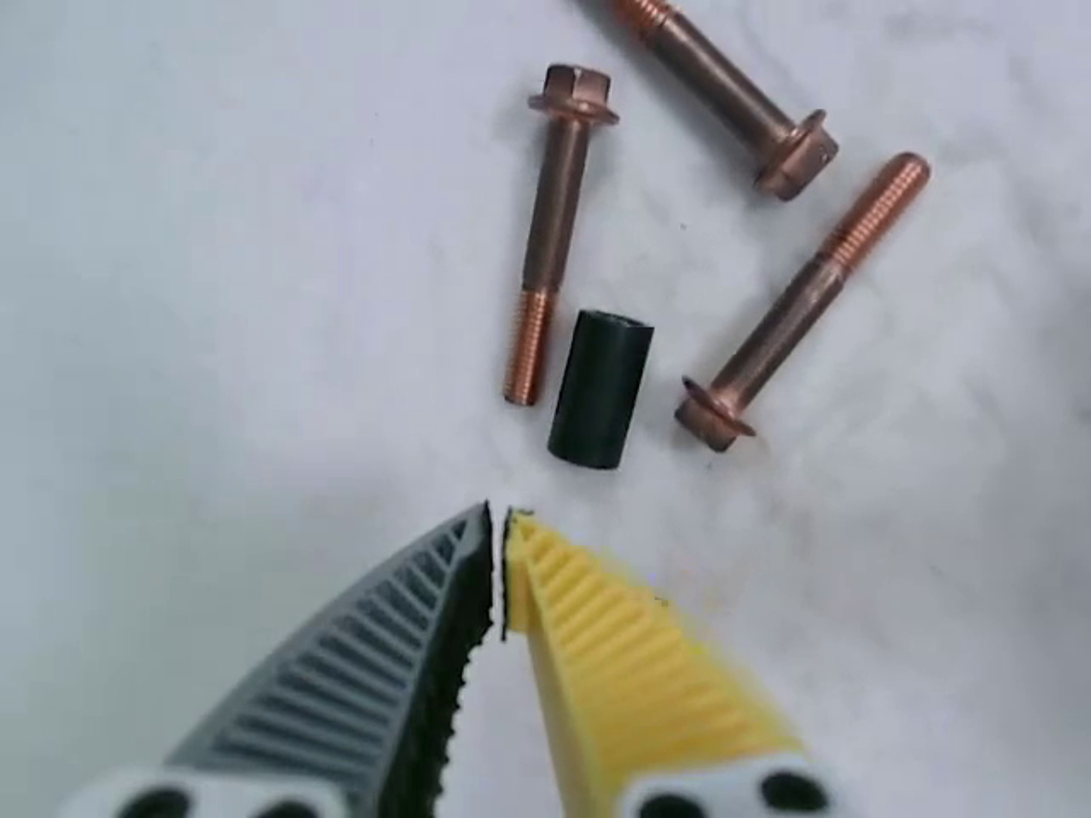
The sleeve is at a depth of 17cm.
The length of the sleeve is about 4cm.
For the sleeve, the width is 2cm.
